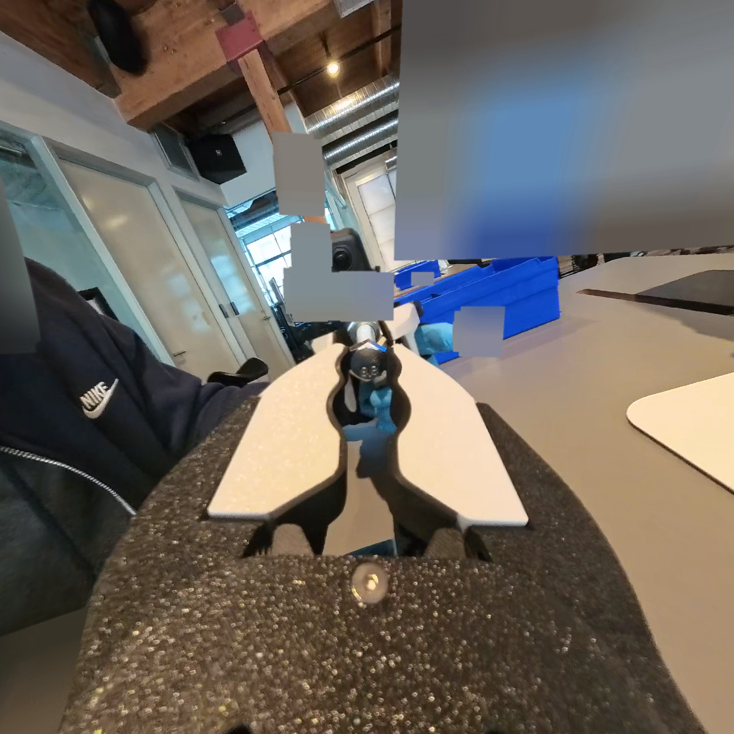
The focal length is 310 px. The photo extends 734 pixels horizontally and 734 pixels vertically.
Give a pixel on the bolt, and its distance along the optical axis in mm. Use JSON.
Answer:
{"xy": [367, 371], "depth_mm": 134}

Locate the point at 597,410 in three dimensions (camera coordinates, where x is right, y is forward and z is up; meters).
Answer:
(0.192, 0.256, -0.036)

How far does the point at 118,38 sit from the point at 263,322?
2.68 m

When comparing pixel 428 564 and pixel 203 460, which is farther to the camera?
pixel 203 460

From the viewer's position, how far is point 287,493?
0.221 ft

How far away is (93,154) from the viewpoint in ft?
7.36

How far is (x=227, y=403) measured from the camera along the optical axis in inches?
14.85

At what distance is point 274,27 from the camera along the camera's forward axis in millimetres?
2435

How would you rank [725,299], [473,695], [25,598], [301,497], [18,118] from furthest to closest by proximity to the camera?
[18,118], [725,299], [25,598], [301,497], [473,695]

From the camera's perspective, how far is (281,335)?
4.40 metres

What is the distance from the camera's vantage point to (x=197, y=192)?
3470mm

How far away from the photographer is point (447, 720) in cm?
3.8

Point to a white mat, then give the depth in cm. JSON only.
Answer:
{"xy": [695, 428], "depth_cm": 19.9}

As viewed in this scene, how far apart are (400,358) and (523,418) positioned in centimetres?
21.7

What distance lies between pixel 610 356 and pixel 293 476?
0.37 meters

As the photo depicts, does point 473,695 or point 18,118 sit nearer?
point 473,695

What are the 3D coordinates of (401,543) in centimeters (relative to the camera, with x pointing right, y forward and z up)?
(2.3, 20.6, -11.8)

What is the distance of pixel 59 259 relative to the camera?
1.98m
